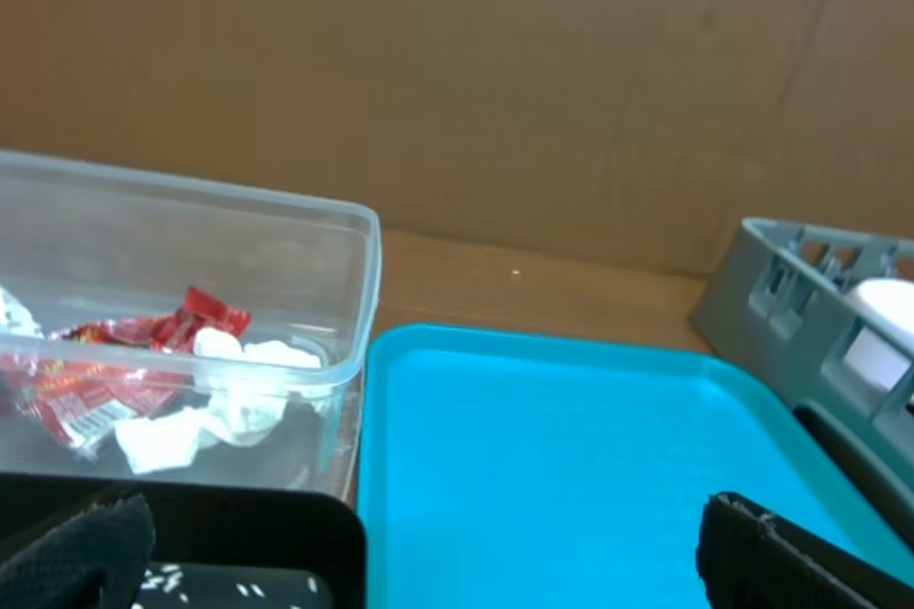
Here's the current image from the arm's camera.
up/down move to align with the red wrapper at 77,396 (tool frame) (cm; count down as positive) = 9.7
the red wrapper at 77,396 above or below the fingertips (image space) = above
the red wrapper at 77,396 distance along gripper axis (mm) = 173
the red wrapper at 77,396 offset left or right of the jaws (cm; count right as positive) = -18.0
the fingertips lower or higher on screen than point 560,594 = higher
